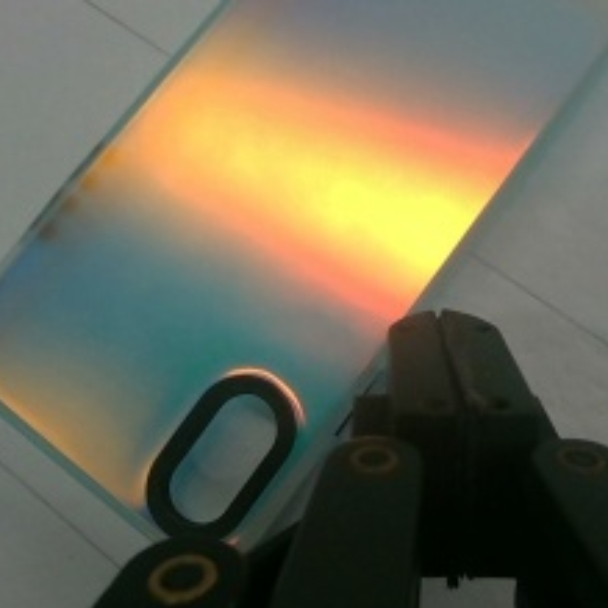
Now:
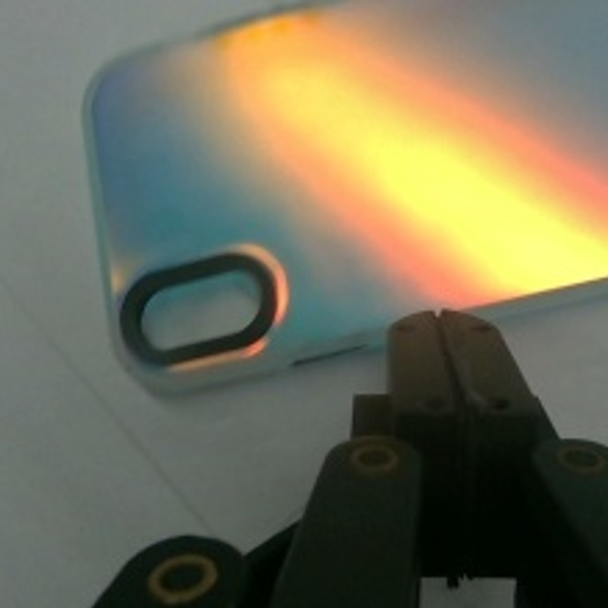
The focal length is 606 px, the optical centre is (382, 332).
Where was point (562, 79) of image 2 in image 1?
out of view
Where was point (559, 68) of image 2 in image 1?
out of view
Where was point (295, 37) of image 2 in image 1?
out of view
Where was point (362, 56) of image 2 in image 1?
out of view
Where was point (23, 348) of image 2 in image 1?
out of view
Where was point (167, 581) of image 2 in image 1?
on the gripper
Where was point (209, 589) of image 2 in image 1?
on the gripper
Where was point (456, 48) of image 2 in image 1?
out of view
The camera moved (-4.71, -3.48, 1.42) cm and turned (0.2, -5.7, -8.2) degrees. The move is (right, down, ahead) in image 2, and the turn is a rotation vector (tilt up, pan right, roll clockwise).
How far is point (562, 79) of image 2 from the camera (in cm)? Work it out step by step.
Match in image 1: out of view, so can't triangulate
Estimated depth ~ 12.7 cm
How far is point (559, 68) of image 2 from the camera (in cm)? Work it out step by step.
Match in image 1: out of view, so can't triangulate
Estimated depth ~ 12.8 cm
